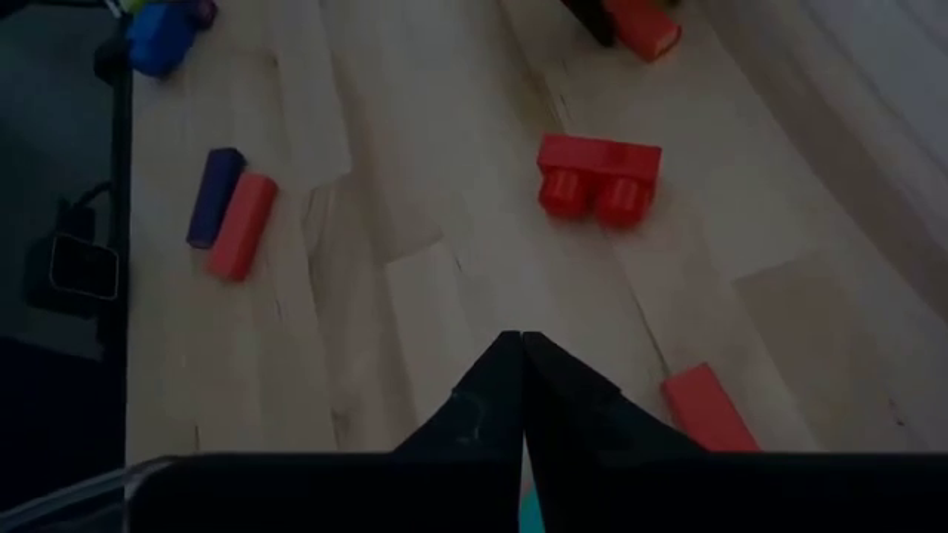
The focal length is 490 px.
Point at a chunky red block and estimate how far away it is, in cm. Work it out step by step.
Position in the image: (600, 172)
Opposite edges: (544, 175), (653, 189)
Apparent size = √((653 - 544)² + (189 - 175)²) = 110 px
True size ≈ 5.7 cm
Depth = focal length · true size / apparent size = 490 · 5.7 / 110 = 25.4 cm
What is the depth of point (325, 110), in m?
0.37
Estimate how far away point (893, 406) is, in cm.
21.2
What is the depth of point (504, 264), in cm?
28.5
